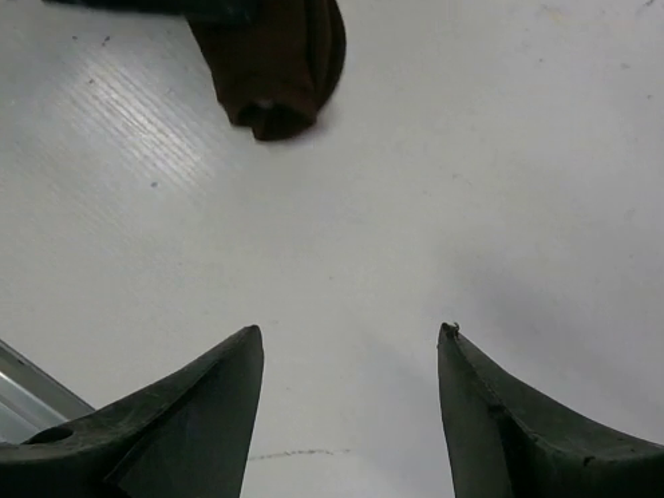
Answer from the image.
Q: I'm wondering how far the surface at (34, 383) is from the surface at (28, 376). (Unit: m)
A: The segment joining the surface at (28, 376) and the surface at (34, 383) has a length of 0.005 m.
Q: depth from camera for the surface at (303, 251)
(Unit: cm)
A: Relative to the camera, the surface at (303, 251) sits at a depth of 29.4 cm.
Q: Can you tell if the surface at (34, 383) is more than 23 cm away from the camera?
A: Yes.
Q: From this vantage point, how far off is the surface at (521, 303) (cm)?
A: The surface at (521, 303) has a depth from the camera of 28.8 cm.
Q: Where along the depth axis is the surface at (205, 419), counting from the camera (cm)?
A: The camera sees the surface at (205, 419) at a depth of 9.9 cm.
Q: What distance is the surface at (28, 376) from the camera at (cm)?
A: The estimated depth of the surface at (28, 376) from the camera is 32.7 cm.
